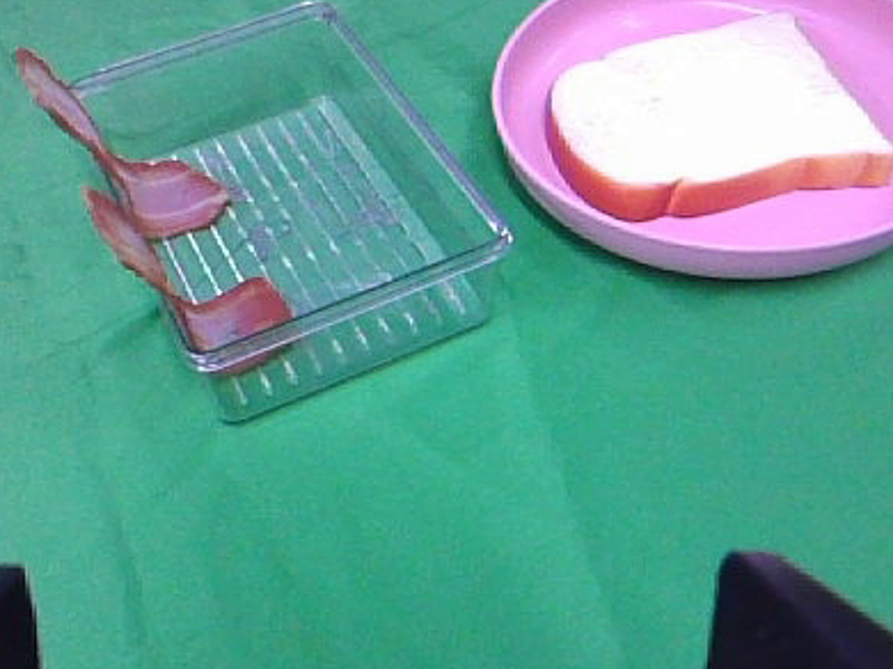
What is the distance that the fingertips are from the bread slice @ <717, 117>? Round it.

43 centimeters.

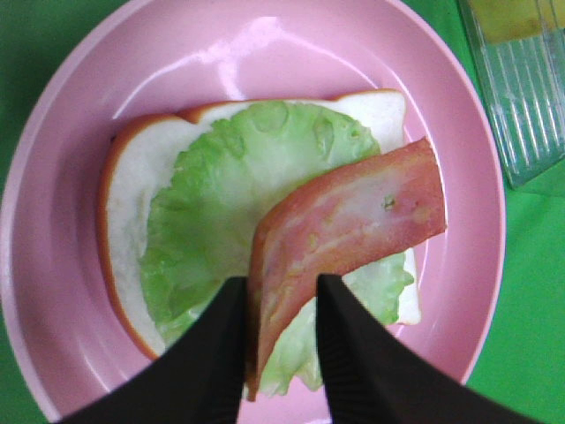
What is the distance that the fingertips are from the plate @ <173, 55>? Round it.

10 centimeters.

